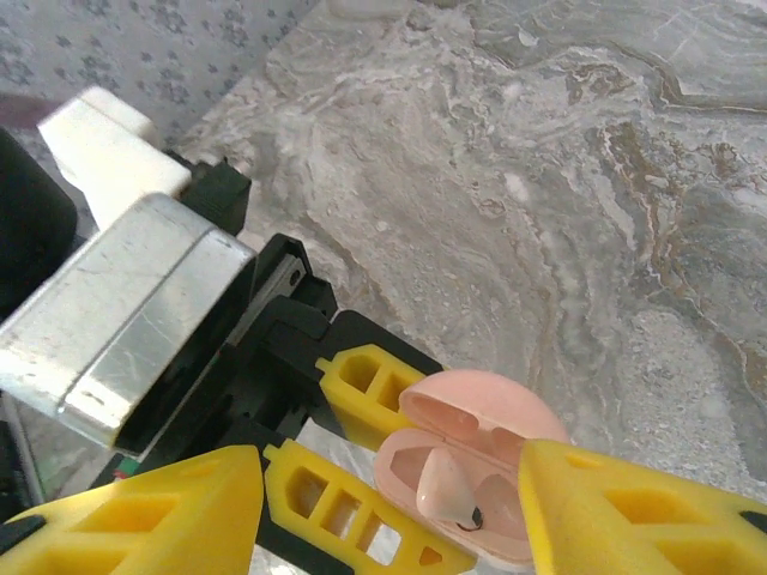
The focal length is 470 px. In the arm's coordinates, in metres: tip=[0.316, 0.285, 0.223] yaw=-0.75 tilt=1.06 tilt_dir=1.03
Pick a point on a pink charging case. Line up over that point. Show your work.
Pink charging case: pixel (481, 416)
Going straight down, the gripper lands at: (426, 486)
Error right in the picture ~ 0.016 m
Error up in the picture ~ 0.014 m
Picture right, in the arm's axes = (cos(yaw), sin(yaw)) = (cos(-0.75), sin(-0.75)) = (0.732, -0.682)
Picture up, in the arm's axes = (-sin(yaw), cos(yaw)) = (0.682, 0.732)
Move = error right * picture right + error up * picture up = 0.016 * (0.732, -0.682) + 0.014 * (0.682, 0.732) = (0.021, -0.001) m
Target = tip + move = (0.316, 0.285) + (0.021, -0.001) = (0.337, 0.284) m
Distance to move = sqrt(0.021**2 + (-0.001)**2) = 0.021 m
Lined up already (within 0.02 m)? 0.021 >= 0.02, so no
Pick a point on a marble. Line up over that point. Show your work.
Marble: pixel (520, 180)
Going straight down, the gripper lands at: (426, 486)
Error right in the picture ~ 0.041 m
Error up in the picture ~ 0.252 m
Picture right, in the arm's axes = (cos(yaw), sin(yaw)) = (cos(-0.75), sin(-0.75)) = (0.732, -0.682)
Picture up, in the arm's axes = (-sin(yaw), cos(yaw)) = (0.682, 0.732)
Move = error right * picture right + error up * picture up = 0.041 * (0.732, -0.682) + 0.252 * (0.682, 0.732) = (0.202, 0.157) m
Target = tip + move = (0.316, 0.285) + (0.202, 0.157) = (0.518, 0.442) m
Distance to move = sqrt(0.202**2 + 0.157**2) = 0.256 m
Lined up already (within 0.02 m)? 0.256 >= 0.02, so no
